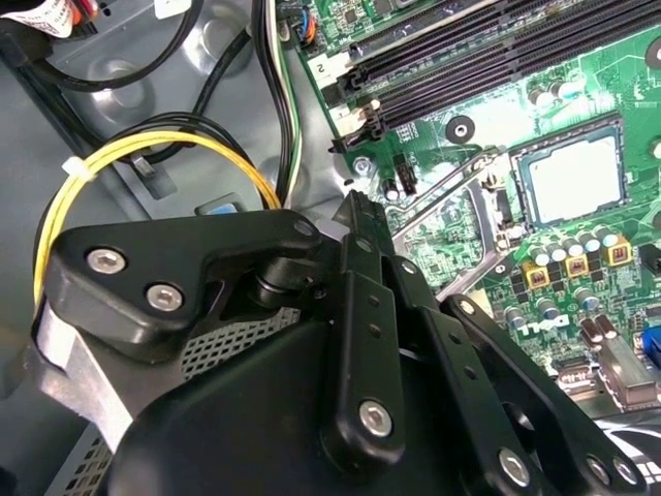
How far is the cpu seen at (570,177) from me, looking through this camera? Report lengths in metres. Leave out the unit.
0.171
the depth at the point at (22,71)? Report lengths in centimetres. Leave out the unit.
17.0
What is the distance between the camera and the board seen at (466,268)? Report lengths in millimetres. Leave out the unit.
207
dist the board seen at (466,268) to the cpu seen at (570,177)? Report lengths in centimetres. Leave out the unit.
6.3
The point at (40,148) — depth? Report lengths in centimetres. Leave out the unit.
16.9
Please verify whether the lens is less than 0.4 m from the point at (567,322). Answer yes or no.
yes
